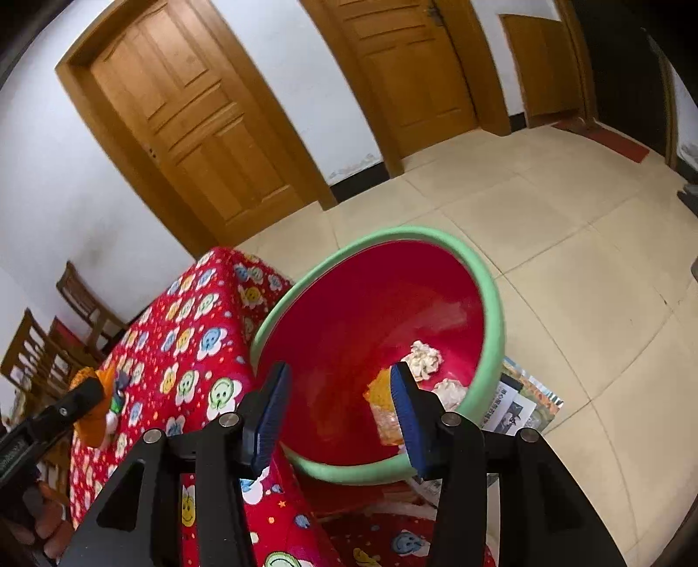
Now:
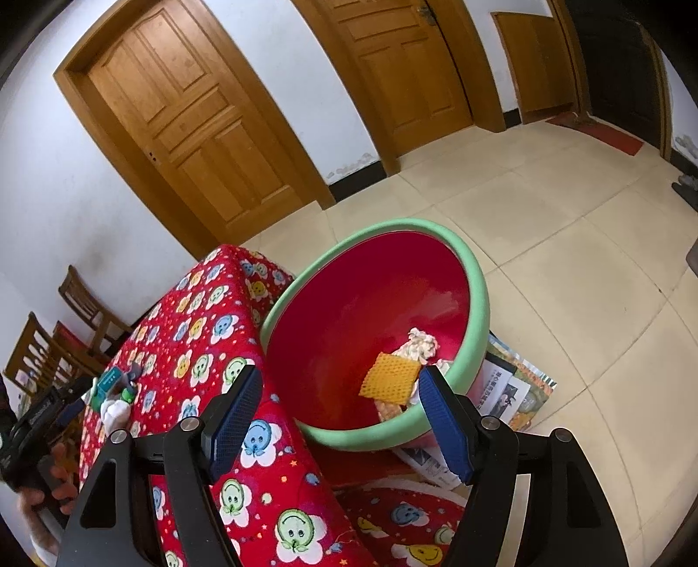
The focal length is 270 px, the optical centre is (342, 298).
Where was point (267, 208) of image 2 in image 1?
[267, 208]
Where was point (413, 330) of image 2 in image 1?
[416, 343]
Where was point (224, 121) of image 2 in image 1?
[225, 118]
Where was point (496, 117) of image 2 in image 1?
[502, 120]
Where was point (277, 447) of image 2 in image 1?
[264, 485]
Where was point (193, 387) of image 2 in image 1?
[178, 405]
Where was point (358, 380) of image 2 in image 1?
[356, 395]
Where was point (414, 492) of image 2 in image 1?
[416, 518]
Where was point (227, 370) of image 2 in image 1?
[213, 391]
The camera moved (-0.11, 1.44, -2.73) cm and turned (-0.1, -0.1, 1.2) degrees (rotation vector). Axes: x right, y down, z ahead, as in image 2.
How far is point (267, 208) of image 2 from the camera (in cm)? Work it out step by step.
In image 1: (267, 208)
Lens distortion: too large to triangulate
Depth ~ 168.8 cm
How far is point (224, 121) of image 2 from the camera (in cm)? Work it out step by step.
In image 1: (225, 118)
Lens distortion: too large to triangulate
Depth ~ 123.2 cm
